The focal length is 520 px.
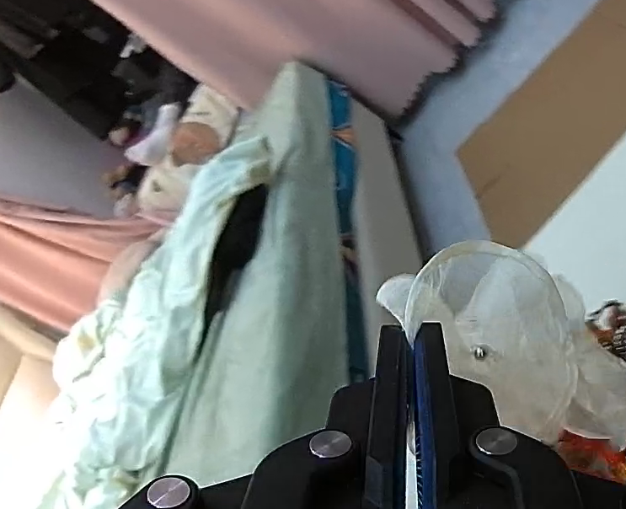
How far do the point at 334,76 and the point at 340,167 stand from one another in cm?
59.7

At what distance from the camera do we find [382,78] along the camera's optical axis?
1.625 metres

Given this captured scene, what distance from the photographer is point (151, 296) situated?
53.73 inches

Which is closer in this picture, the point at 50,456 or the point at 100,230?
the point at 50,456

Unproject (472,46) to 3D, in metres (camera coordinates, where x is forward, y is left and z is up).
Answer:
(1.492, -0.491, 0.656)

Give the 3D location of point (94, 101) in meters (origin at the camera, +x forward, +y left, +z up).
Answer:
(2.189, 1.035, 0.673)

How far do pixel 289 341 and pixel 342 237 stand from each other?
367mm

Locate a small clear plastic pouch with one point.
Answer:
(506, 329)

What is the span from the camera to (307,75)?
1.511m

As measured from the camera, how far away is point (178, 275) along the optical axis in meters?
0.969

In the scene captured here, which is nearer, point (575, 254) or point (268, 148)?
point (575, 254)

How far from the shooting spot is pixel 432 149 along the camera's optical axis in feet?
4.906

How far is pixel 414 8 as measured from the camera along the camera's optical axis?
4.739 feet

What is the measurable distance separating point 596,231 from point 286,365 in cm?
43.0

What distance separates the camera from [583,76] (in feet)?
3.302

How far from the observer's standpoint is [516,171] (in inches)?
42.92

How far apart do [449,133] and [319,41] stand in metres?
0.511

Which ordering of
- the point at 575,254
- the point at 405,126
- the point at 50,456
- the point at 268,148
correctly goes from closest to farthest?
the point at 575,254
the point at 268,148
the point at 50,456
the point at 405,126
